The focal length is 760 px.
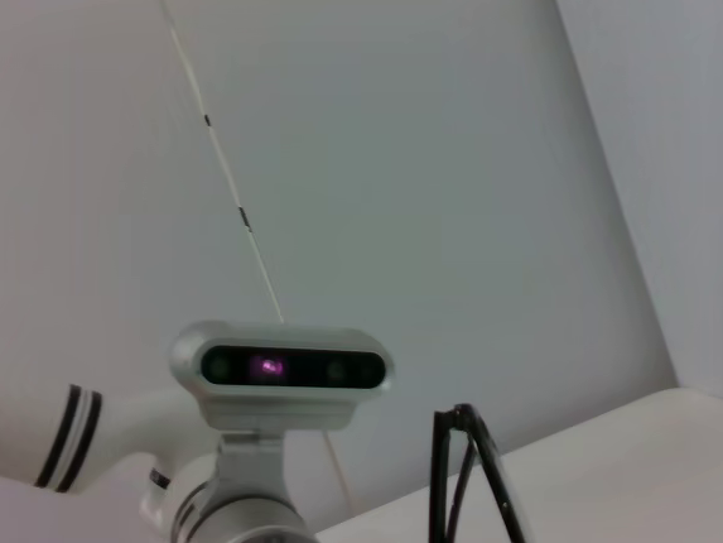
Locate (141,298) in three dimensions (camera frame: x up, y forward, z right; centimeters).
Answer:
(-2.3, 65.3, -18.6)

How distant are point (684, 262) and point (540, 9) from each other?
0.272 m

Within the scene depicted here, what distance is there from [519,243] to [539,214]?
3.6 centimetres

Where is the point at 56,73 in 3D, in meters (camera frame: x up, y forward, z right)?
(0.163, 0.640, -0.252)

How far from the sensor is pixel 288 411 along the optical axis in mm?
280

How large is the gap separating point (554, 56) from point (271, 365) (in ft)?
1.885

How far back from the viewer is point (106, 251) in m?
0.646

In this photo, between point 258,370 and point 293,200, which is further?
point 293,200

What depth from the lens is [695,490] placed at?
1.955 feet

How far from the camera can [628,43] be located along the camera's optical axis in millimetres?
662

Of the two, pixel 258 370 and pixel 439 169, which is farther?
pixel 439 169

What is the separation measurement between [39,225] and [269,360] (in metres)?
0.443

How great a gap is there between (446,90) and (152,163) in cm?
27.4

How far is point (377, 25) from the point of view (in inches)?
27.35

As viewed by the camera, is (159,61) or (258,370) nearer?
(258,370)

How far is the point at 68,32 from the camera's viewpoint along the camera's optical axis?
2.106 ft

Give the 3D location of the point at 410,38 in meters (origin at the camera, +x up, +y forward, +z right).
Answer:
(0.213, 0.703, 0.045)

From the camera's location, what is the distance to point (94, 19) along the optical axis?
2.122ft

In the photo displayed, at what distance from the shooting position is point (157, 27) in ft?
2.163

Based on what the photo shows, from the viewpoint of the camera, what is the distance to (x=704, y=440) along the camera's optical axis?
67.3 centimetres

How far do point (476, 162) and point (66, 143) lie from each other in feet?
1.185
